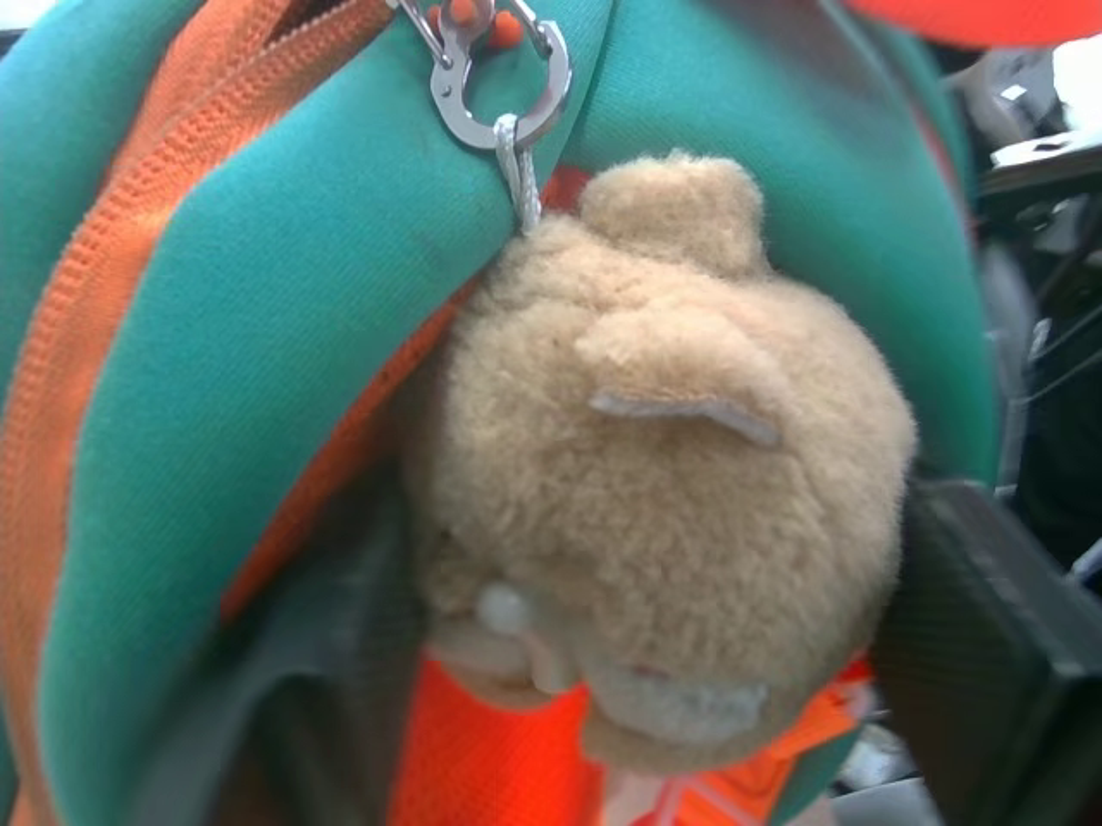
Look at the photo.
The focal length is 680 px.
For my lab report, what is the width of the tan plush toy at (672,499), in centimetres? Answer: 6.3 centimetres or so.
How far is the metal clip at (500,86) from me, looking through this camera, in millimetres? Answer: Estimated at 74 millimetres.
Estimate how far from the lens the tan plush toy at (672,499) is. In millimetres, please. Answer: 64 millimetres.
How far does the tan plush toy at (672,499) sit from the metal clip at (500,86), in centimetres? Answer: Straight line: 4.8 centimetres.
